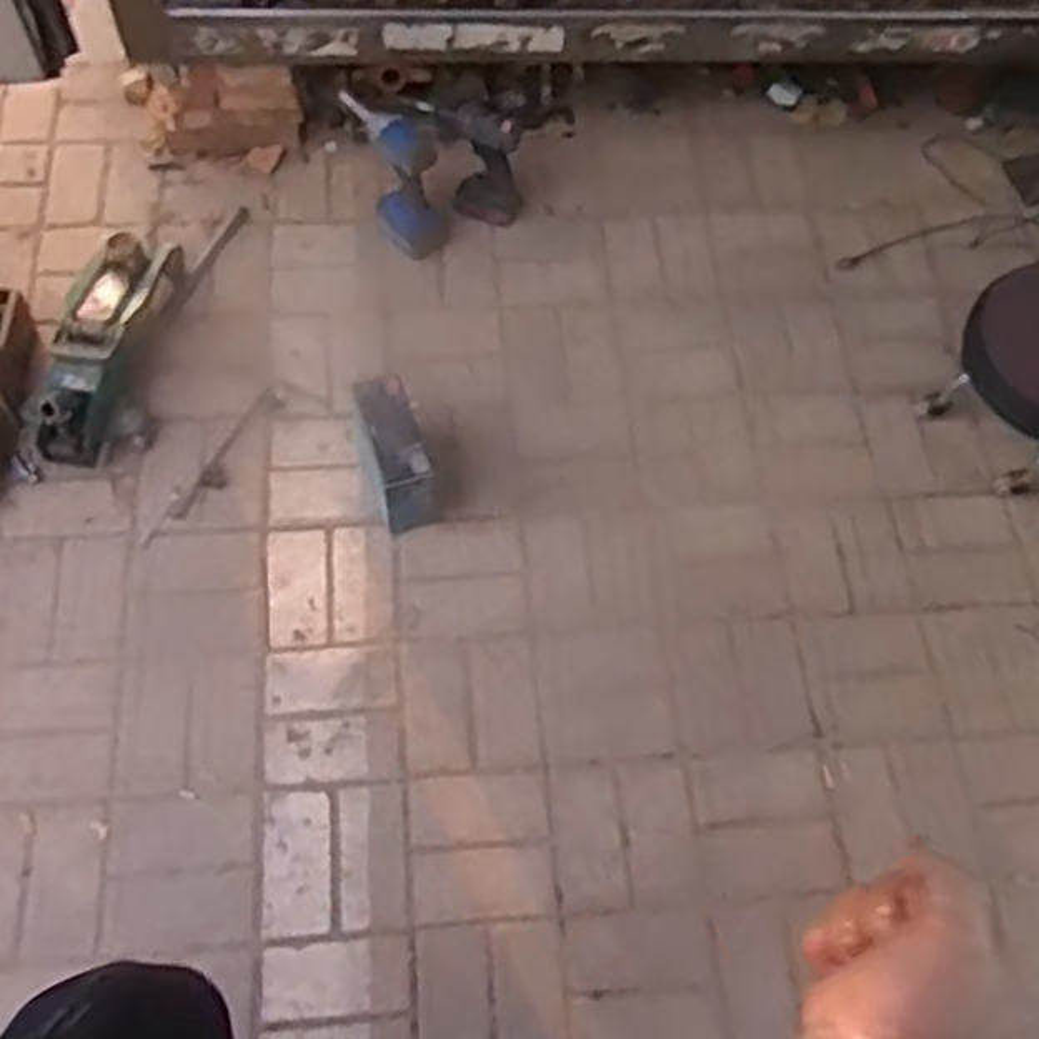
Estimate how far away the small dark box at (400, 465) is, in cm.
156.4
